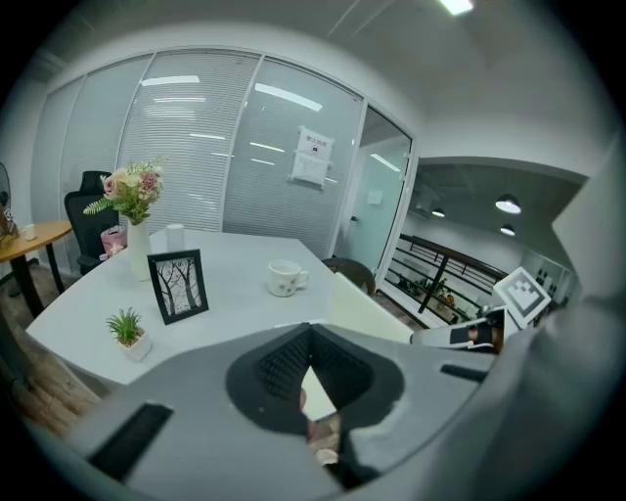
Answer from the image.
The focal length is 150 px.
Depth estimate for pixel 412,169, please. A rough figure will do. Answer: 160 cm
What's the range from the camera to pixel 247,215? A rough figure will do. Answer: 117 cm
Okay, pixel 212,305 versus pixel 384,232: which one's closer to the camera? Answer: Pixel 212,305
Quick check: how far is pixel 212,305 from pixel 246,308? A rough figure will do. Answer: 9 cm
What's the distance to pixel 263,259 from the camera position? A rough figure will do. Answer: 67 cm
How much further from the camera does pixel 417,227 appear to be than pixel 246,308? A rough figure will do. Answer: 428 cm
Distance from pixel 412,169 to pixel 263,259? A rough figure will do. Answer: 214 cm
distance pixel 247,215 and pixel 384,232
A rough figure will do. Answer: 177 cm
